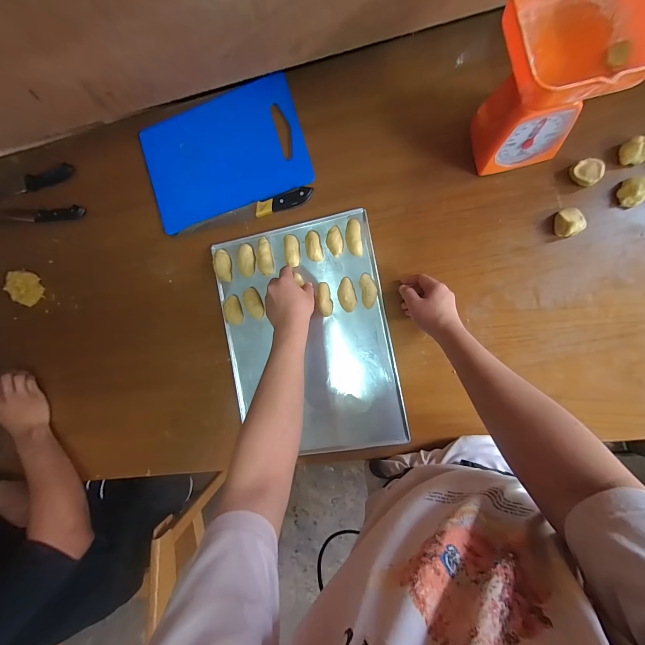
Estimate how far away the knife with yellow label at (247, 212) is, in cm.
58.4
